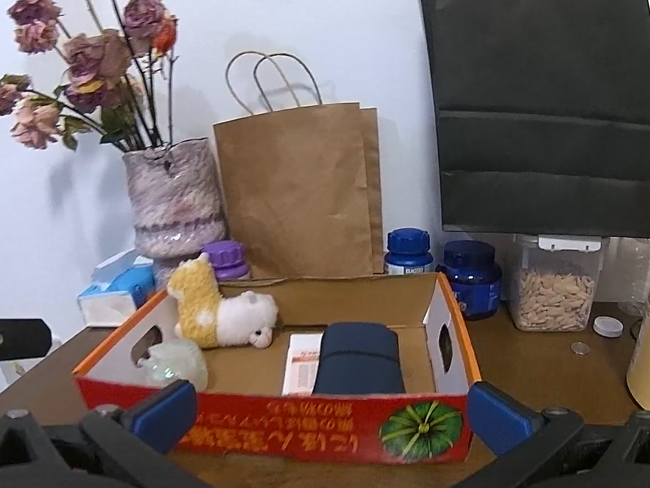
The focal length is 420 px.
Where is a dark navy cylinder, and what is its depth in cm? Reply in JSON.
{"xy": [360, 358], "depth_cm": 33.3}
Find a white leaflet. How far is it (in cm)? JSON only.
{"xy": [302, 364], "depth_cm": 38.3}
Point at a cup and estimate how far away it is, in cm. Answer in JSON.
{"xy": [176, 364], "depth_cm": 34.6}
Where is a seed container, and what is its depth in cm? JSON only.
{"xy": [553, 286], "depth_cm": 42.2}
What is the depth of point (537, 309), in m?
0.437
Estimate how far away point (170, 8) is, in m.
0.492
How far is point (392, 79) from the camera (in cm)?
47.7
